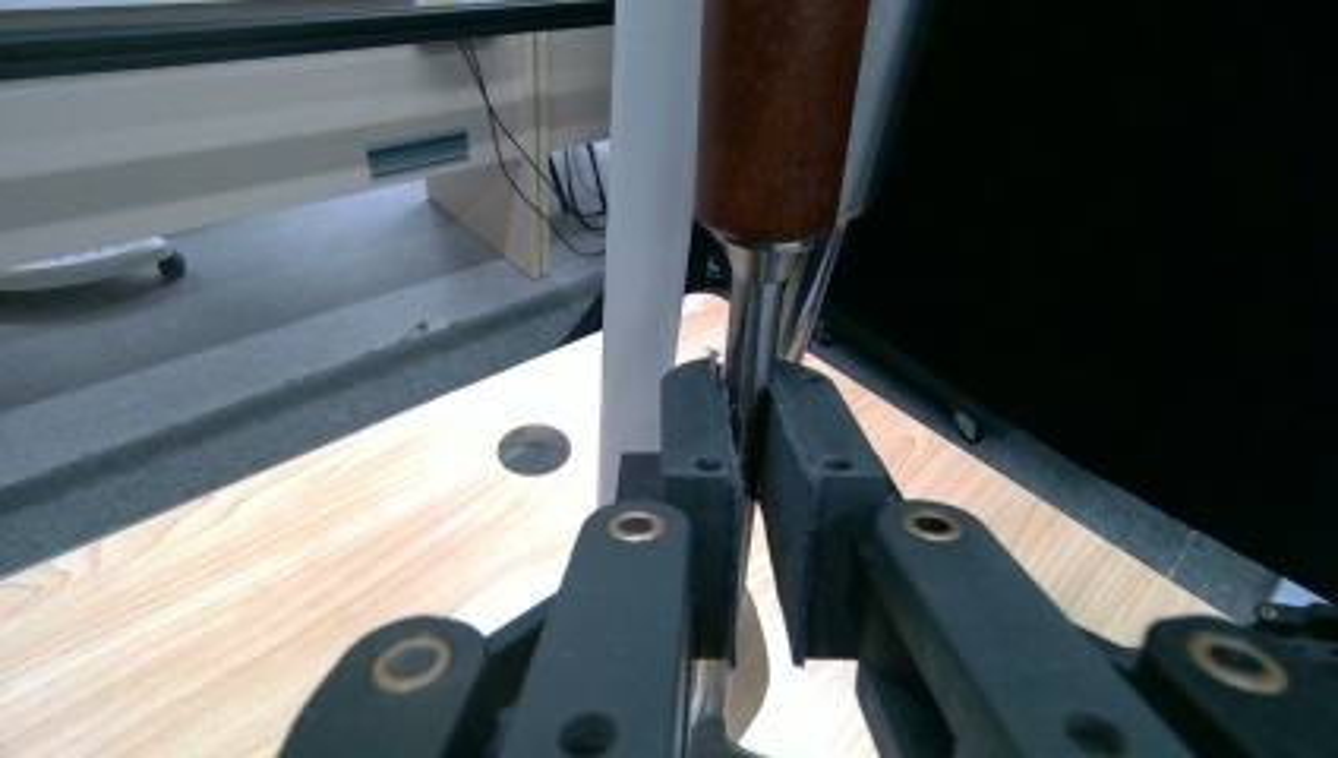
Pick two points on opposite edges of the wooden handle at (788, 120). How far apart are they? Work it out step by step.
Real span: about 1.8 cm
Endpoints: (703, 116), (848, 123)
Span in pixels = sqrt((848 - 703)^2 + (123 - 116)^2) = 145 px
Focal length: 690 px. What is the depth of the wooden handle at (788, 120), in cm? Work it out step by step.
Distance from the camera = focal length * real span / span in pixels = 690 * 1.8 / 145 = 8.6 cm
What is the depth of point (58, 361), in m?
1.331
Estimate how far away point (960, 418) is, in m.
1.475
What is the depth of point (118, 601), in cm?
35.5
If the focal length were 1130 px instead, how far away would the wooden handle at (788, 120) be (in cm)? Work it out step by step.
Distance from the camera = focal length * real span / span in pixels = 1130 * 1.8 / 145 = 14.0 cm
